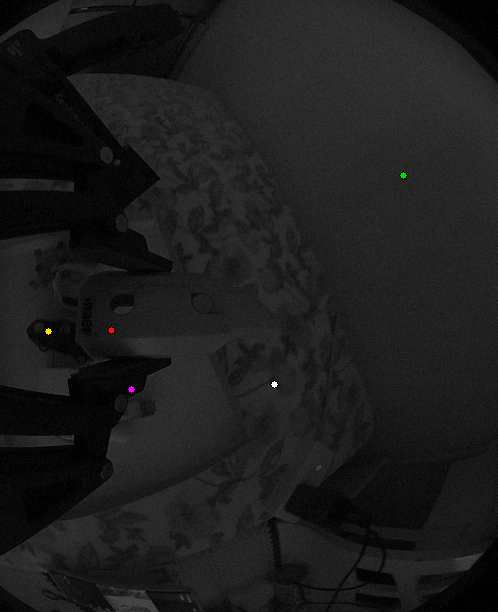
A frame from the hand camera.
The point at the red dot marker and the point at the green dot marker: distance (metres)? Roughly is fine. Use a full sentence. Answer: Between the point at the red dot marker and the point at the green dot marker, the distance is 0.47 metres.
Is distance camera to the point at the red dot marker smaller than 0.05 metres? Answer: no
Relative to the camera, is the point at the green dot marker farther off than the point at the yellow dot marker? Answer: yes
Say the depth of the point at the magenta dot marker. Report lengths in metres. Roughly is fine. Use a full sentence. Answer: Looking through the camera, the point at the magenta dot marker is about 0.08 metres away.
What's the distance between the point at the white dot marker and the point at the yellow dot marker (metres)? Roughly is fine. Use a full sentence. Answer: distance from the point at the white dot marker to the point at the yellow dot marker is roughly 0.26 metres
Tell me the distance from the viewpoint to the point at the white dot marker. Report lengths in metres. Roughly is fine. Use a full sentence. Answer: From the viewpoint of this photo, the point at the white dot marker is 0.28 metres away.
